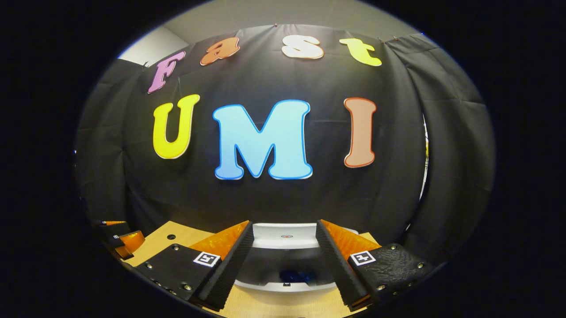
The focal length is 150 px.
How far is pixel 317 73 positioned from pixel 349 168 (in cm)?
43.1

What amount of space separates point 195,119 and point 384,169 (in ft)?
2.63

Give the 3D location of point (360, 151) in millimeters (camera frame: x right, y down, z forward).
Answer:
(282, -49, 461)

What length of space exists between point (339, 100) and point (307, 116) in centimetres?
14.7

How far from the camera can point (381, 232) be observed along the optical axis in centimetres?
50.7

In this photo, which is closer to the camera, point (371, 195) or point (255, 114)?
point (255, 114)

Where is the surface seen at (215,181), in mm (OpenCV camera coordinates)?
(-257, 79, 483)

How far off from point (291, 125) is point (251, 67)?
1.092ft

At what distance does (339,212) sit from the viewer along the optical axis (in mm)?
514

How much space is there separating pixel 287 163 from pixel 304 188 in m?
0.12

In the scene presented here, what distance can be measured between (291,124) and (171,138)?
50.1 cm

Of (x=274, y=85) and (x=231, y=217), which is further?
(x=231, y=217)

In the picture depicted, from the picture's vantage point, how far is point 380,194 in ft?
1.64

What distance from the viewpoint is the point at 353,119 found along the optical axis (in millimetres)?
439

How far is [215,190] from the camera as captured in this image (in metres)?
0.49

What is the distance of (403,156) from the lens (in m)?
0.45

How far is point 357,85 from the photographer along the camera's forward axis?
0.42 m

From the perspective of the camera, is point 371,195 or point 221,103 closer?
point 221,103

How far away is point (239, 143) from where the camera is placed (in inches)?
17.63

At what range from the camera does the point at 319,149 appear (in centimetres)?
45.6

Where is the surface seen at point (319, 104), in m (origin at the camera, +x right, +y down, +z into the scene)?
(0.125, -0.230, 0.435)
